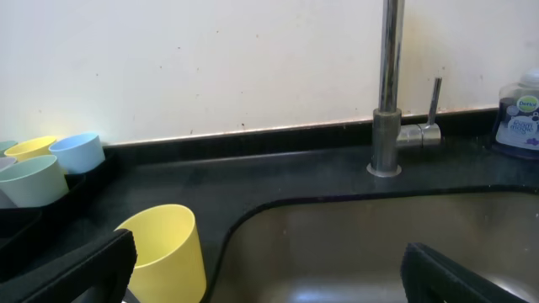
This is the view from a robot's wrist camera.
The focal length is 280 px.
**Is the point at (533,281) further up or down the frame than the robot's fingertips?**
The point at (533,281) is further down in the frame.

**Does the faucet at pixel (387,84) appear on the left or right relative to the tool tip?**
Hmm, right.

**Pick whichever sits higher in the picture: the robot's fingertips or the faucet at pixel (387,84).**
The faucet at pixel (387,84) is higher in the picture.

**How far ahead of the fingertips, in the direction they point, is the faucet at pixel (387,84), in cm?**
It's 29.5 centimetres.

